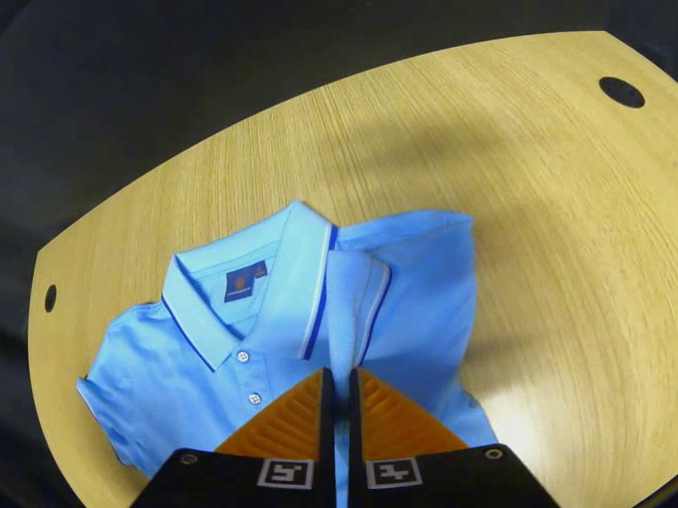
(1) Depth ordering question: point (193, 421) in front of the wooden table @ (591, 249) relative to the camera? Answer yes or no.
Solution: No.
(2) Can you tell how much farther the camera is from point (128, 283) than from the light blue shirt @ (252, 339)?
Solution: 0.079 metres.
(3) Point (115, 424) vs point (570, 219): is the first one nearer the camera? Answer yes or no.
Solution: No.
(4) Tell me which of point (295, 167) and point (569, 322) is more distant from the lens.
Solution: Point (295, 167).
(5) Where along the depth axis is point (302, 127), counting from the camera?
Solution: 0.281 metres.
(6) How much is the distance from the light blue shirt @ (252, 339) to point (193, 421)?
Solution: 0.100 metres.
